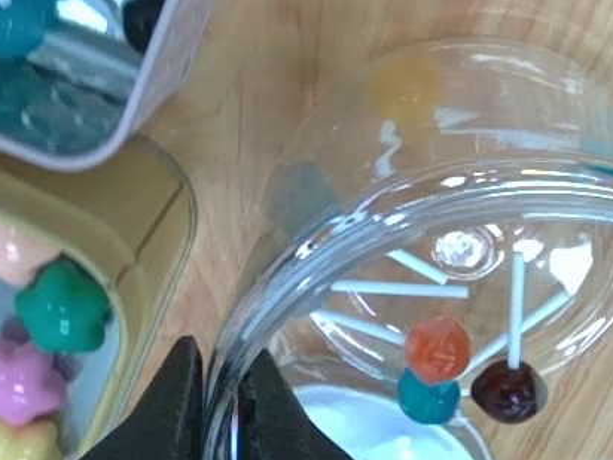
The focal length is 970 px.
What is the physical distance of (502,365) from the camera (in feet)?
0.726

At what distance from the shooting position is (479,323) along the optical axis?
0.710 ft

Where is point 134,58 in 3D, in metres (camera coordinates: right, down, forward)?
(-0.038, -0.038, 0.212)

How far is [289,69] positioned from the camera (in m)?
0.216

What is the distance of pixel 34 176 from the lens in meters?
0.187

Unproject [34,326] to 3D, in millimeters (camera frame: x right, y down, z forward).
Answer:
(-66, 23, 229)

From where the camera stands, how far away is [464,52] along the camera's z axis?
8.29 inches

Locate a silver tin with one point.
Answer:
(192, 21)

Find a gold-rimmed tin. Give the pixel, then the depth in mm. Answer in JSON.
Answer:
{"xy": [156, 192], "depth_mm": 212}

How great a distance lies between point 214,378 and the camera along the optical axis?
12.8 centimetres

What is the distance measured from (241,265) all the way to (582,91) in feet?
0.288

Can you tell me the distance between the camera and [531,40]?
0.209 m

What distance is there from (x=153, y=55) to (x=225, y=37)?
0.050 meters

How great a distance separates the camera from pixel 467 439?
23.4 centimetres
